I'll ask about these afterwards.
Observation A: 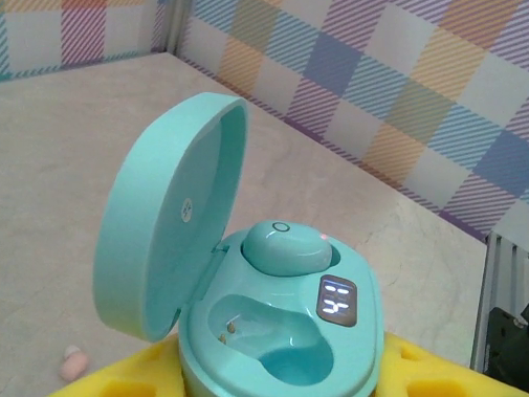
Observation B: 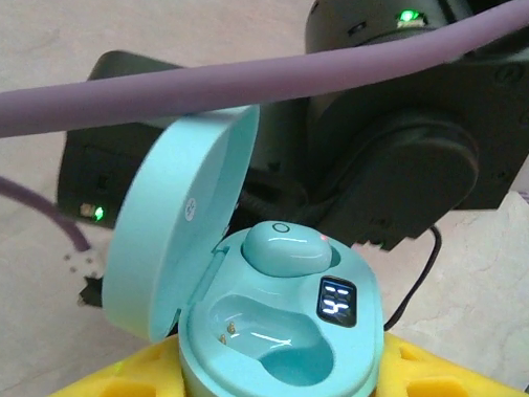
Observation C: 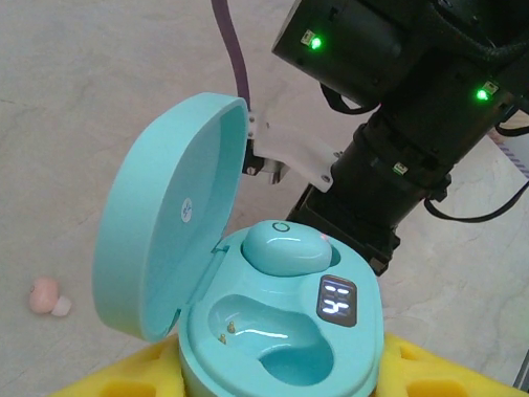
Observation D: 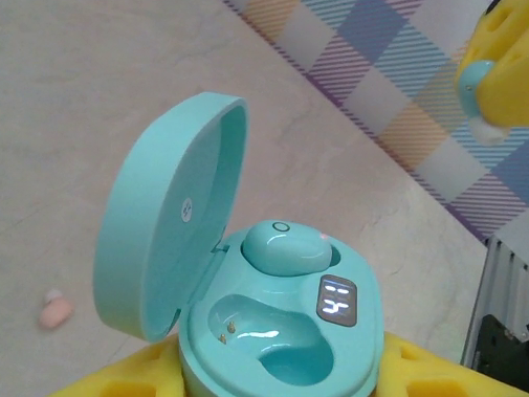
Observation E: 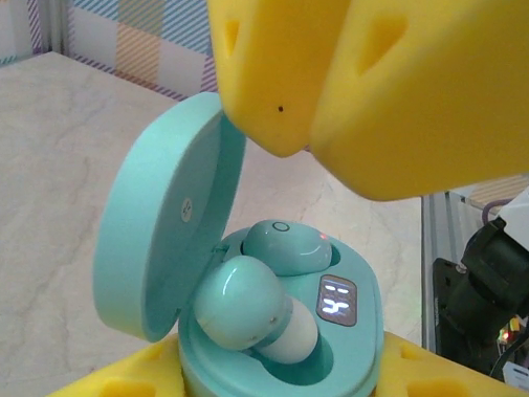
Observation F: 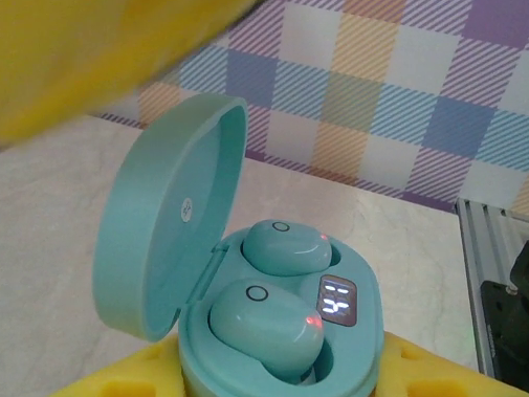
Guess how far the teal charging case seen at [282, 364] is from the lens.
About 6.9 centimeters
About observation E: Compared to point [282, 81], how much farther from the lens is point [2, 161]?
About 43.1 centimeters
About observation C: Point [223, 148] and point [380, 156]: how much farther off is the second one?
About 13.0 centimeters
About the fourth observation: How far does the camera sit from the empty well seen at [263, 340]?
About 7.9 centimeters
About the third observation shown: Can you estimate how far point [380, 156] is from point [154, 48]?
About 29.0 centimeters
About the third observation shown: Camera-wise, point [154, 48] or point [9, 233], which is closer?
Point [9, 233]
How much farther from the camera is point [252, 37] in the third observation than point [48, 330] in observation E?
16.1 centimeters
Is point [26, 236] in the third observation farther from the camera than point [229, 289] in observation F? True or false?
True
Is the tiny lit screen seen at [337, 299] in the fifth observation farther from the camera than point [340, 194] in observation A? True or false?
False
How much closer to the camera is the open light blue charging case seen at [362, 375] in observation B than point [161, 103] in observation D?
41.6 centimeters
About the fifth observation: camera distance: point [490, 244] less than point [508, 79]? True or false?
False
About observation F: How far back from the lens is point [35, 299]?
About 42.3 centimeters
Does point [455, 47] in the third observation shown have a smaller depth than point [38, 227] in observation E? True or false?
True
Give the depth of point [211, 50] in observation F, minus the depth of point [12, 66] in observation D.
30.6 centimeters
